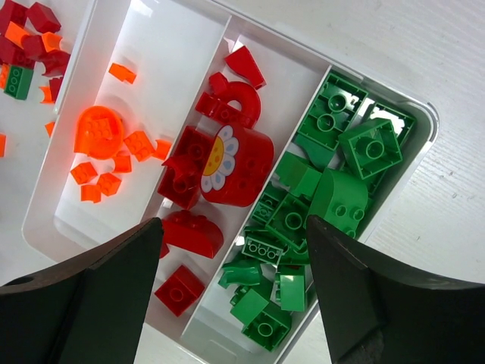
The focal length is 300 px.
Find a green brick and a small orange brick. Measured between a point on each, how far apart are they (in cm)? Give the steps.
Green brick: at (19, 80), depth ~ 28.6 cm
Small orange brick: at (85, 172), depth ~ 28.4 cm
Offset in the image plane ~ 11.1 cm
Depth offset = 28.6 - 28.4 = 0.2 cm
Straight-line distance = sqrt(offset in the image plane**2 + depth offset**2) = sqrt(11.1**2 + 0.2**2) = 11.1 cm
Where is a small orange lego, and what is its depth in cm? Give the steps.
Pixel: (139, 144)
Edges: (132, 133), (147, 157)
Size in pixels = sqrt((147 - 132)**2 + (157 - 133)**2) = 28 px
Physical size ~ 2.5 cm
Distance = focal length * physical size / size in pixels = 300 * 2.5 / 28 = 26.8 cm
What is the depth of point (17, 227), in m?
0.328
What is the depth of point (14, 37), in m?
0.273
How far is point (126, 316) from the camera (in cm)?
10.4
